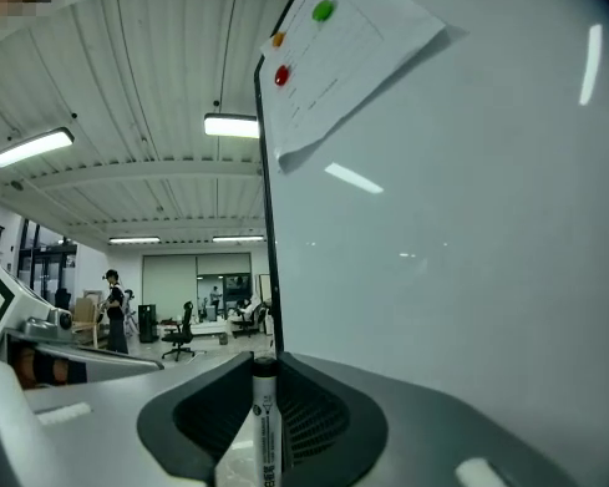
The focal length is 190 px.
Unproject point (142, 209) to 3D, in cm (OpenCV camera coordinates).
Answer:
(-284.3, -67.7, 260.7)

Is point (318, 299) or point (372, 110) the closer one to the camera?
point (372, 110)

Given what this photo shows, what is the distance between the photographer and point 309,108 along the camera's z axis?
16.8cm

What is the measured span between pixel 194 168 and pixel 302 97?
7.430 feet

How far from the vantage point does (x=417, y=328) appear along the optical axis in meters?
0.084

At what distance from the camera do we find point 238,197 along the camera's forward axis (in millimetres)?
3014

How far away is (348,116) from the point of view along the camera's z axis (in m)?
0.128

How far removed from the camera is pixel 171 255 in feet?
11.598

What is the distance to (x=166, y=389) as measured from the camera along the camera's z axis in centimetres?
4.3

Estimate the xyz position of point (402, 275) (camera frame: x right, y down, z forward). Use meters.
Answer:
(0.052, 0.016, 0.095)

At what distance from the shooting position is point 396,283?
9.8 centimetres

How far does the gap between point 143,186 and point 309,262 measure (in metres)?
3.067

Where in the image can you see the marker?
(267,444)

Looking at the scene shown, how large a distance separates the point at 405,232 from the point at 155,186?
310.1 centimetres

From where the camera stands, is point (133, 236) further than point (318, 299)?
Yes

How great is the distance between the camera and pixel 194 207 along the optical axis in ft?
9.842

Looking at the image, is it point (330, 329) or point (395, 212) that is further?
point (330, 329)

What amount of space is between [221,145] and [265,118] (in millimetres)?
2001
